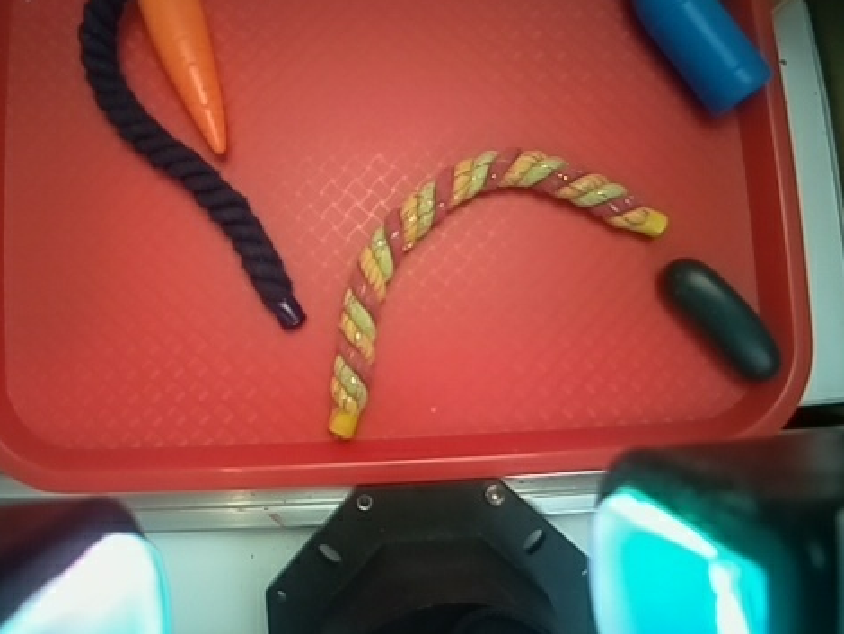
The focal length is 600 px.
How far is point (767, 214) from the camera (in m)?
0.280
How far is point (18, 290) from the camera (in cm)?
27.8
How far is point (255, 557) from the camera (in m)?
0.276
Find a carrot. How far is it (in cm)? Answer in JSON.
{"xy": [184, 54], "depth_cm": 27.4}
